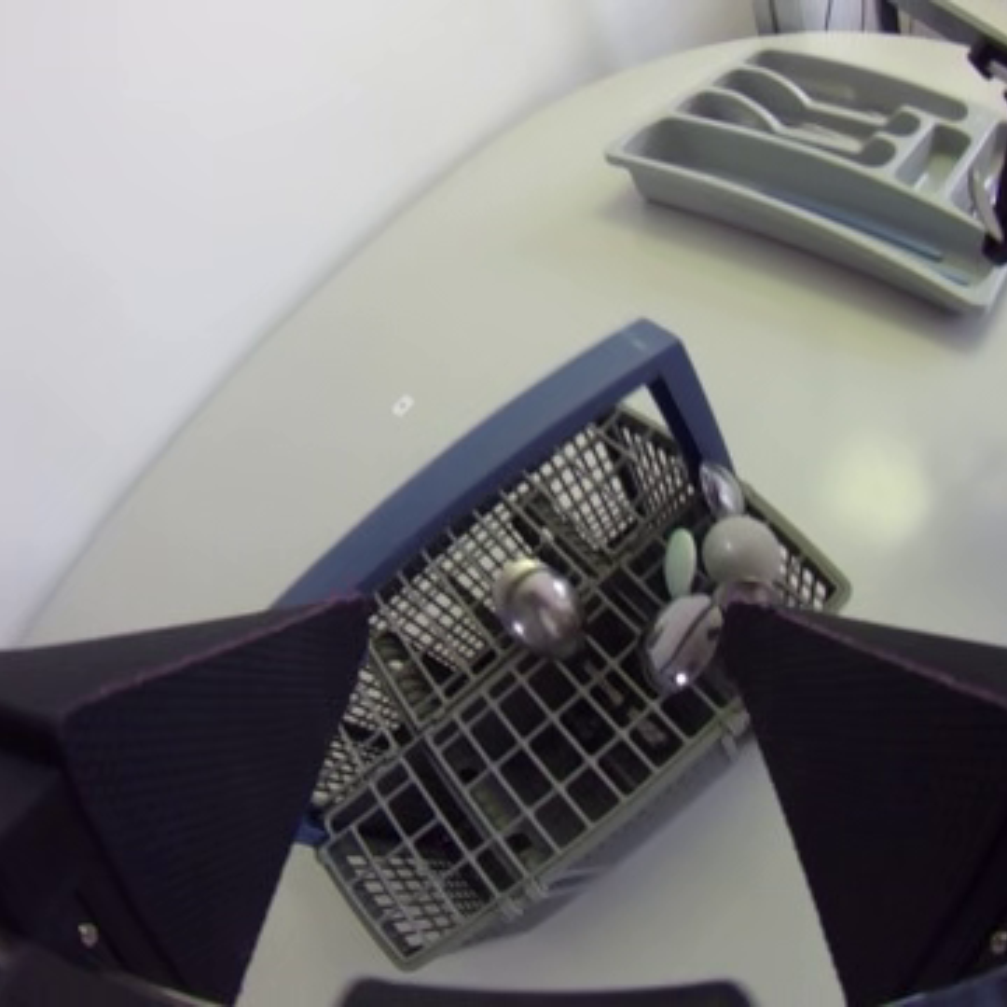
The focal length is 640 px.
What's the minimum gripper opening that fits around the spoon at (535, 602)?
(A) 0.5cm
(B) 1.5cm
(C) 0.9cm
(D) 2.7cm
D
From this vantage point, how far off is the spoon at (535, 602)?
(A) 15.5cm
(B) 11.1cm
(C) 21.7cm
C
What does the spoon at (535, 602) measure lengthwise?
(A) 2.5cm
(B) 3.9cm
B
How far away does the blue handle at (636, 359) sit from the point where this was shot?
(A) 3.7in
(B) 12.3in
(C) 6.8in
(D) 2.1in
C
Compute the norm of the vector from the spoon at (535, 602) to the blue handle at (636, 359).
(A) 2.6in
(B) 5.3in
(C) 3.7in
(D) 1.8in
C
